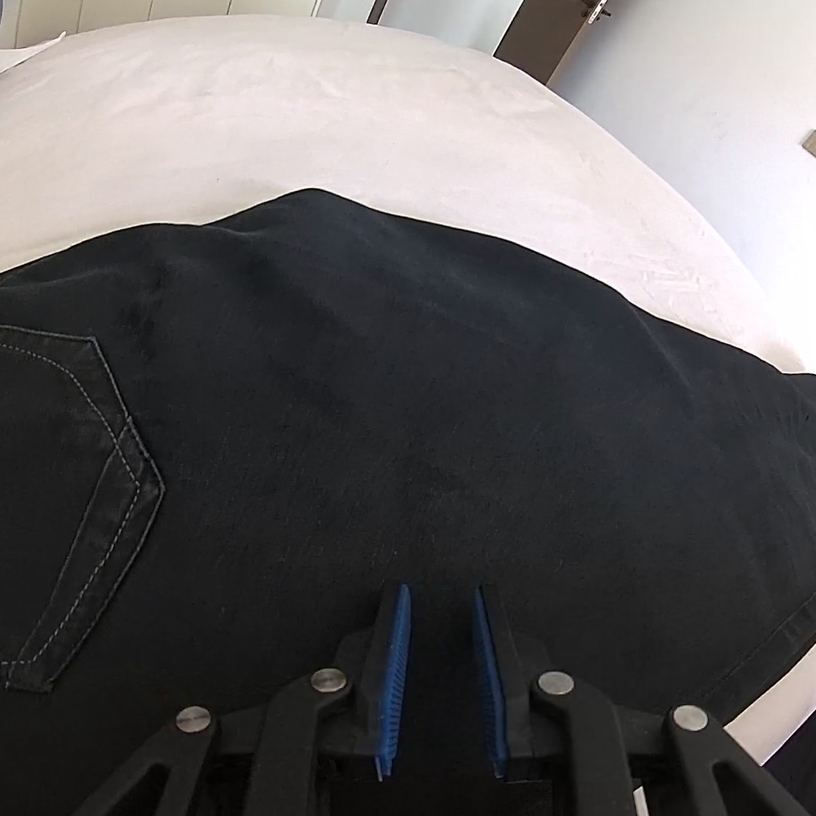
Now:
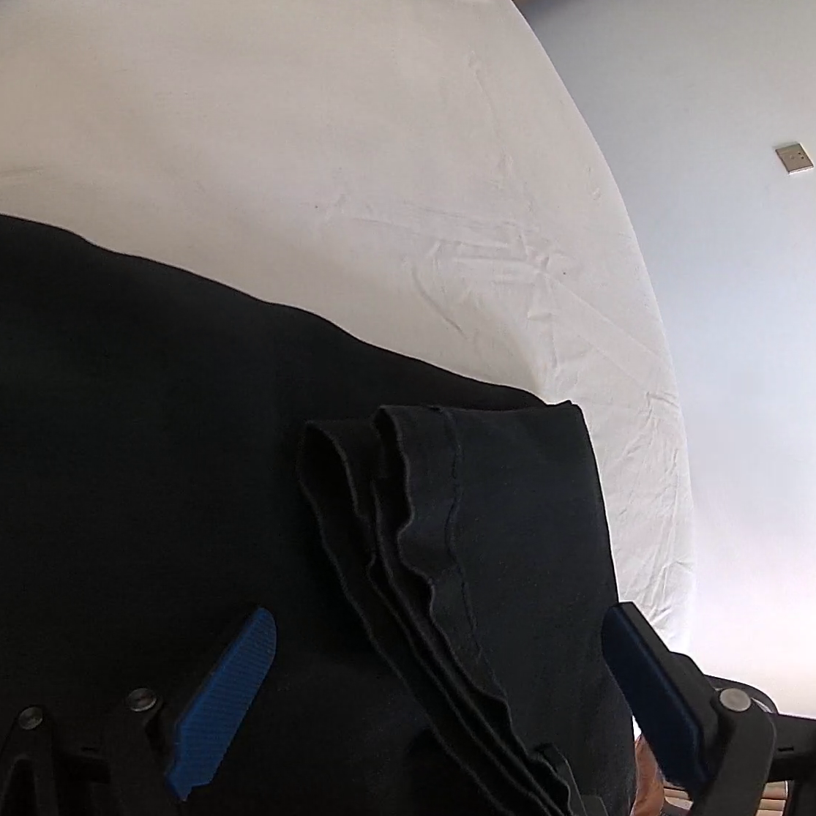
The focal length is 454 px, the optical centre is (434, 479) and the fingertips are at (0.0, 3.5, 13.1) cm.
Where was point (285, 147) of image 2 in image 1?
[537, 221]
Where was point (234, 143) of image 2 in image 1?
[508, 218]
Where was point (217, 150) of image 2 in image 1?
[501, 221]
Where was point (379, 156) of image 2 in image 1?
[584, 226]
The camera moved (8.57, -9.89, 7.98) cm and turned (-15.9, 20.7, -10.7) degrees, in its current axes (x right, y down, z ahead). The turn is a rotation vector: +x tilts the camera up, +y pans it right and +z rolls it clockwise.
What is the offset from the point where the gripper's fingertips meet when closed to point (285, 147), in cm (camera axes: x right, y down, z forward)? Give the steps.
Match in image 1: (537, 221)
Lens distortion: too large to triangulate
Estimated depth ≈ 15.2 cm
Right of the camera ≈ -6.5 cm
Down from the camera ≈ -14.6 cm
From the fingertips = (right, down, depth) − fingertips = (-6.5, -14.6, 15.2) − (0.0, 3.5, 13.1) = (-6.5, -18.1, 2.1) cm
Between the fingers? no
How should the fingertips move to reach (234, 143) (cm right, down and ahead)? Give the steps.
Match in image 1: (508, 218)
Lens distortion: too large to triangulate
Estimated depth ≈ 13.4 cm
Right of the camera ≈ -8.2 cm
Down from the camera ≈ -13.8 cm
From the fingertips = (right, down, depth) − fingertips = (-8.2, -13.8, 13.4) − (0.0, 3.5, 13.1) = (-8.2, -17.3, 0.3) cm
Between the fingers? no
